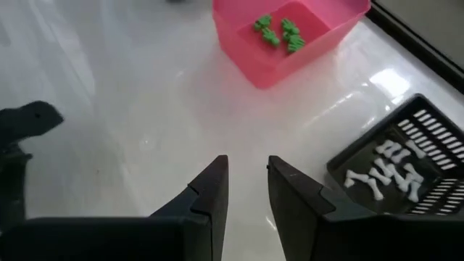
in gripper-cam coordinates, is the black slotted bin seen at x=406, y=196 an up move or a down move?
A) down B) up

A)

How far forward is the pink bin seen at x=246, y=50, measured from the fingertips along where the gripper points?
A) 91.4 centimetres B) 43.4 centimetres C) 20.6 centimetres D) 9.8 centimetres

C)

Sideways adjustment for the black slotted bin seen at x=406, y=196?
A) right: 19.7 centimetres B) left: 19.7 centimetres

A)

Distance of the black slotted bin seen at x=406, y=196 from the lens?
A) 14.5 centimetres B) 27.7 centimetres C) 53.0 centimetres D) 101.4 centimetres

B)

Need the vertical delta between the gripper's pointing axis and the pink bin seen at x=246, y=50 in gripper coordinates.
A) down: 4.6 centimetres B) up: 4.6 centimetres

B)

